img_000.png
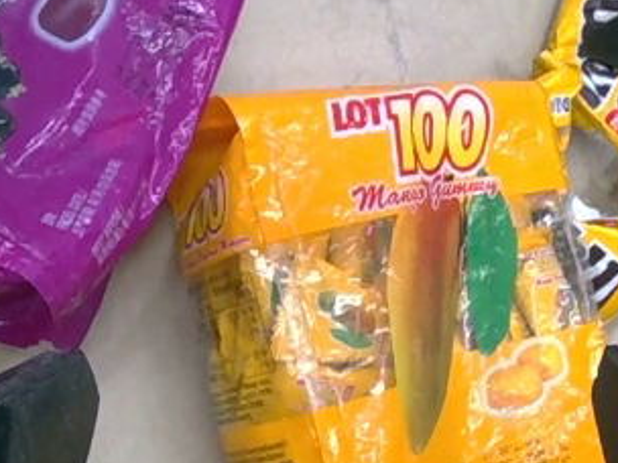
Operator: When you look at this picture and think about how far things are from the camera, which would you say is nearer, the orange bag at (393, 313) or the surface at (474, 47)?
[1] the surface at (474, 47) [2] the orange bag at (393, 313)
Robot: 2
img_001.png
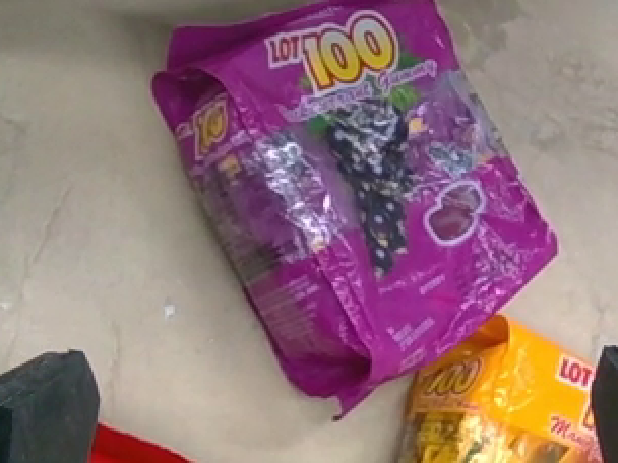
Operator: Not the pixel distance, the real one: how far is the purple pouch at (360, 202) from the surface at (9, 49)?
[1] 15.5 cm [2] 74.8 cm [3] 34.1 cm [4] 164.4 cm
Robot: 1
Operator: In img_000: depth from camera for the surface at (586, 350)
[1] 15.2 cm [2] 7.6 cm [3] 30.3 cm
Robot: 3
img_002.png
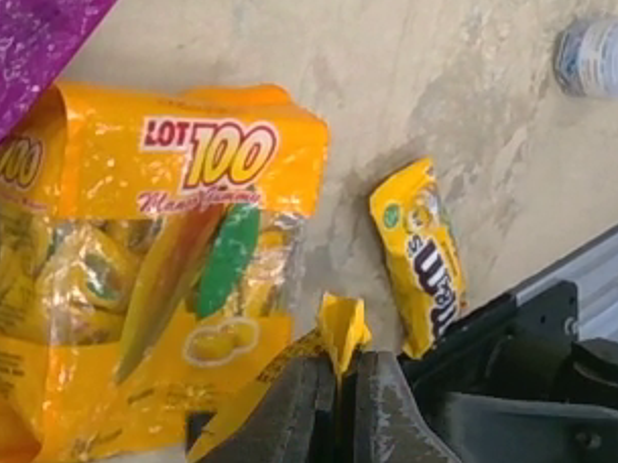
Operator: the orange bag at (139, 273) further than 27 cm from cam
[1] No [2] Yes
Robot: 2
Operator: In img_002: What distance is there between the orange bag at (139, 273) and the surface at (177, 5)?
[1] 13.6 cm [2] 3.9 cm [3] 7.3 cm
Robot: 1
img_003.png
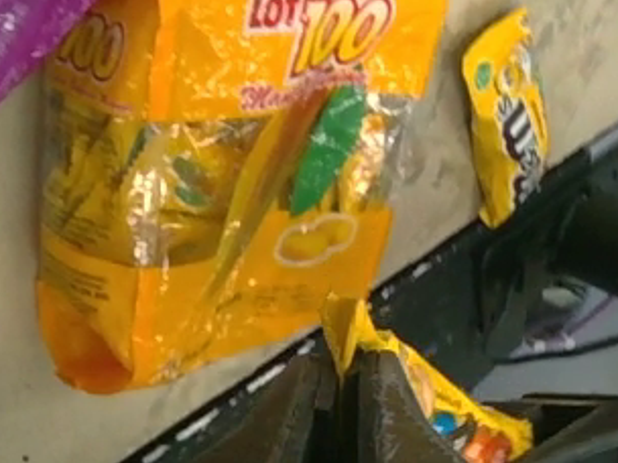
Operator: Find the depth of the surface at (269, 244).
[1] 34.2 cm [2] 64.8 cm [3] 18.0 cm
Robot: 1
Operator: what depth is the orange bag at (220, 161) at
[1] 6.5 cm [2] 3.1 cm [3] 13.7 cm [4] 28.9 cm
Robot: 4
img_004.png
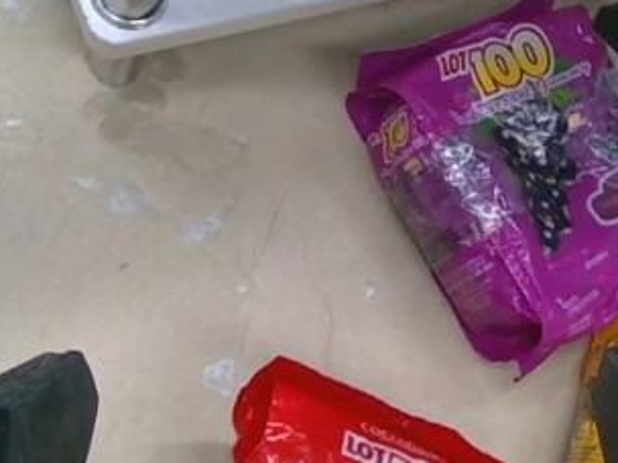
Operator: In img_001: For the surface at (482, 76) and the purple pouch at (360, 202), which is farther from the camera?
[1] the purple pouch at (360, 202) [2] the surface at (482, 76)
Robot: 2
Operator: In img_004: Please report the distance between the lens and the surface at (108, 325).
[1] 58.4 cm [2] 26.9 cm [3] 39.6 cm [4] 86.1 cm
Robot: 3
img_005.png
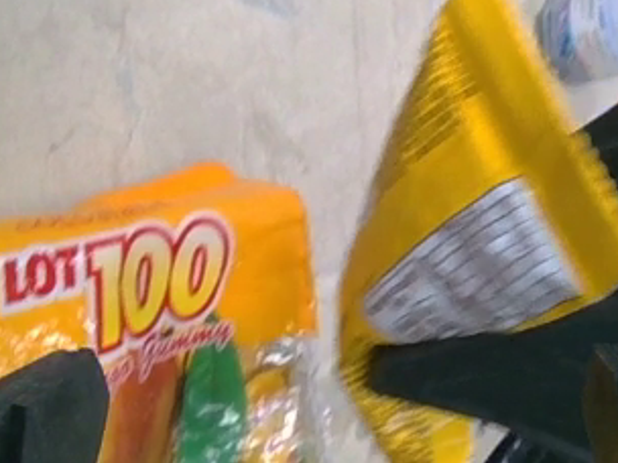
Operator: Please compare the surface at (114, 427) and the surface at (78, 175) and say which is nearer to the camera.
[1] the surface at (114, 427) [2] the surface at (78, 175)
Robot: 1
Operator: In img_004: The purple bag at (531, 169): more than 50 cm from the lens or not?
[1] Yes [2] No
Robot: 2
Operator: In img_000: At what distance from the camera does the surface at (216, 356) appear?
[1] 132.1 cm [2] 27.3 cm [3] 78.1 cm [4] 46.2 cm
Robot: 2
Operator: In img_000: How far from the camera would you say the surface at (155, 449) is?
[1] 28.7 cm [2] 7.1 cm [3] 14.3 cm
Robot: 1
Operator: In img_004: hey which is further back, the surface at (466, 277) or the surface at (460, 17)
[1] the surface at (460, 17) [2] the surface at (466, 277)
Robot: 1
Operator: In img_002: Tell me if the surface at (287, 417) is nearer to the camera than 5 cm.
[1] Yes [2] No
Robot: 2
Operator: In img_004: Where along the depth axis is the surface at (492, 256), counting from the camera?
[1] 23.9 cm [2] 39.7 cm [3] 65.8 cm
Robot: 2
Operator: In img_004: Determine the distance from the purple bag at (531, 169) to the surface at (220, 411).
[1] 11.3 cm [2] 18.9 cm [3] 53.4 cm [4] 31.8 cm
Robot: 2
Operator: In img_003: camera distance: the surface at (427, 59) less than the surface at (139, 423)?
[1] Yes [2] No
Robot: 1
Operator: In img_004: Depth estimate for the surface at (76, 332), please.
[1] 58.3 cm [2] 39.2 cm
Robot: 2
